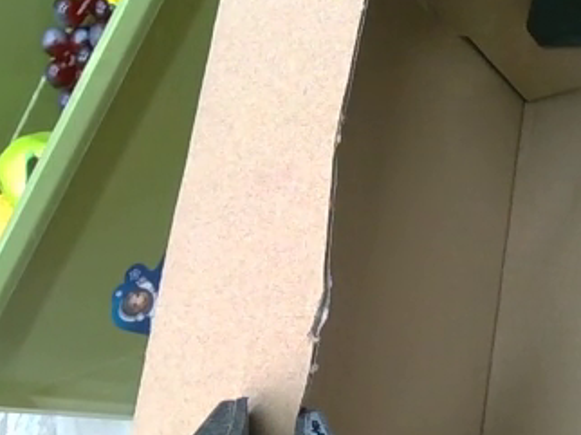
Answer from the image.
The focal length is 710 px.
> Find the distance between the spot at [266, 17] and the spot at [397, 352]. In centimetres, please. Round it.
13
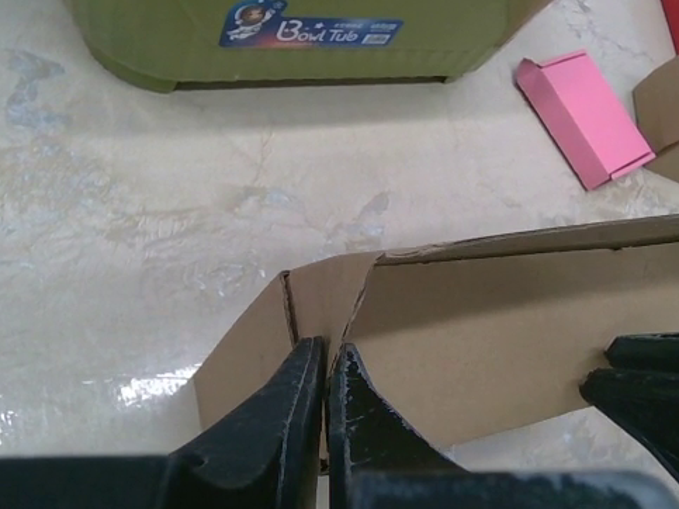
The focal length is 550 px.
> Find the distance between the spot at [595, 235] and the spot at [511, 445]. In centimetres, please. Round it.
22
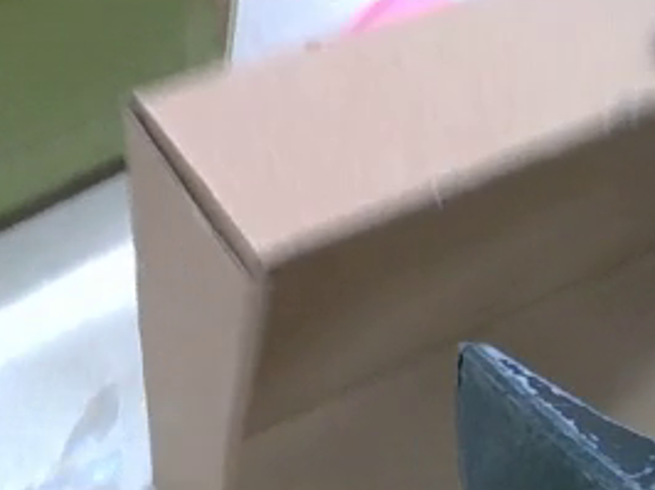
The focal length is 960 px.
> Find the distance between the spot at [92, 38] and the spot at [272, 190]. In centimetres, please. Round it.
18
